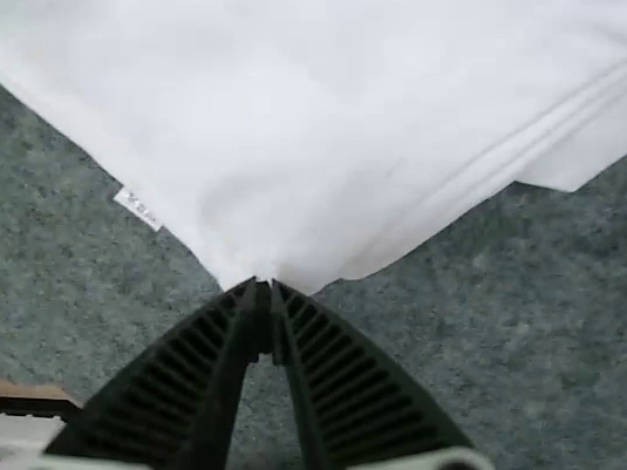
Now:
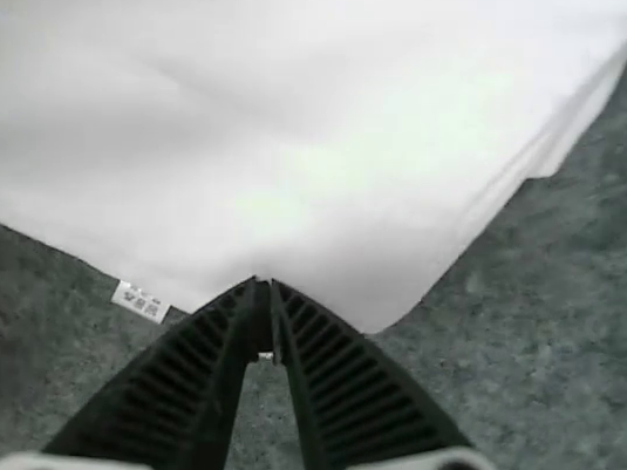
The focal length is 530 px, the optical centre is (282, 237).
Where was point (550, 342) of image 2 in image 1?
[530, 321]
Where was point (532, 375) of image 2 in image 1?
[505, 344]
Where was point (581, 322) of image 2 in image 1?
[563, 311]
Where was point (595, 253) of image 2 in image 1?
[595, 257]
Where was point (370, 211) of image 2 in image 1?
[409, 177]
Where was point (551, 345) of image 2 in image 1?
[530, 323]
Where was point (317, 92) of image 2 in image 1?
[392, 58]
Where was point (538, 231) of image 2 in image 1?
[552, 227]
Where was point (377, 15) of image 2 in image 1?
[470, 0]
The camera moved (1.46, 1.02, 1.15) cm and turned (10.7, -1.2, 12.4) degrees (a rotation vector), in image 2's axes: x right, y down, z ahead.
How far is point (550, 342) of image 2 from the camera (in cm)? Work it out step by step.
Match in image 1: (530, 321)
Lens distortion: small
With the camera's turn undone = (530, 321) rotated by (-10.7, 1.2, -12.4) degrees = (578, 367)
Parallax in x = 578 - 550 = 28 px
Pixels from centre = 578 - 282 = 296 px
Depth = (focal length · move right - pixels from centre · move ahead) / parallax = (530 · 1.46 - 296 · 1.15) / 28 = (773.8 - 340.4) / 28 = 433.4 / 28 = 15.5 cm
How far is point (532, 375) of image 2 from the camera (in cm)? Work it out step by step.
Match in image 1: (505, 344)
Lens distortion: small
With the camera's turn undone = (505, 344) rotated by (-10.7, 1.2, -12.4) degrees = (559, 397)
Parallax in x = 559 - 532 = 27 px
Pixels from centre = 559 - 282 = 277 px
Depth = (focal length · move right - pixels from centre · move ahead) / parallax = (530 · 1.46 - 277 · 1.15) / 27 = (773.8 - 318.55) / 27 = 455.25 / 27 = 16.9 cm
